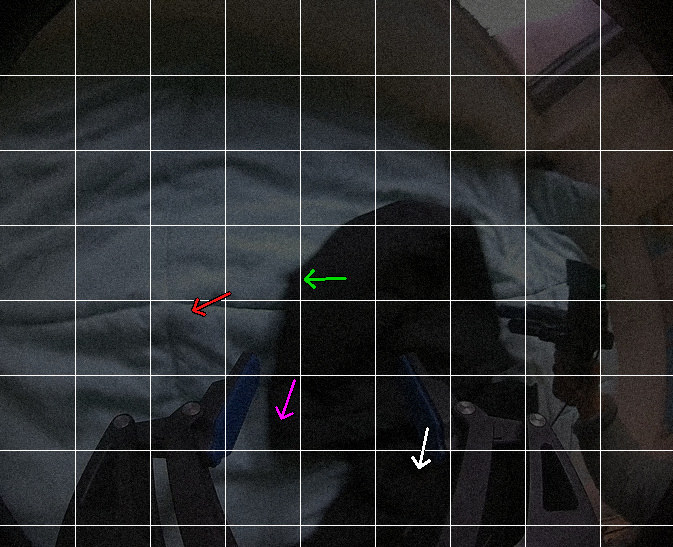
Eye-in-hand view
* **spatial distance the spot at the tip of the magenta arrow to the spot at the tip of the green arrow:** 10 cm
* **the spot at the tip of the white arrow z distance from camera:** 17 cm
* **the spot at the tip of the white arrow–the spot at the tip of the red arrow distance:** 21 cm
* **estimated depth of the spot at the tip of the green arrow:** 18 cm
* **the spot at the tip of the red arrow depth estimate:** 15 cm
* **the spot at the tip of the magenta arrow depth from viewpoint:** 15 cm
